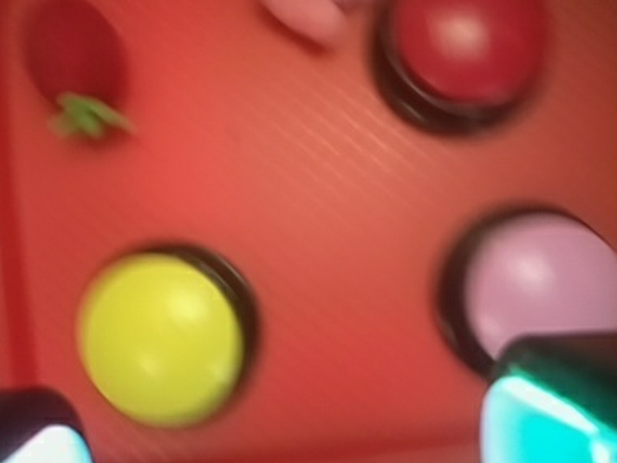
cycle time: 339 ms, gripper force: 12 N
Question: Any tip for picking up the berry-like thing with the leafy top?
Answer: Grip it gently, avoid squeezing

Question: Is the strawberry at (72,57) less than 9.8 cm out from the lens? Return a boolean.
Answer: false

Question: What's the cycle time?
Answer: 339 ms

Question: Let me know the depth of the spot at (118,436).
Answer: 25.8 cm

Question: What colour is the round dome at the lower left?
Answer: Yellow

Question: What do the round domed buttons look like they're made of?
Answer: Shiny plastic

